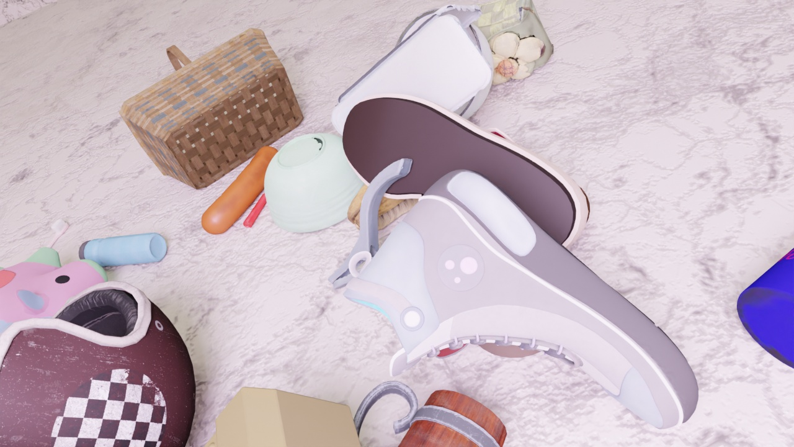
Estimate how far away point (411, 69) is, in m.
0.635
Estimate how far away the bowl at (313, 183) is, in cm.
74.2
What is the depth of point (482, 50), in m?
0.729
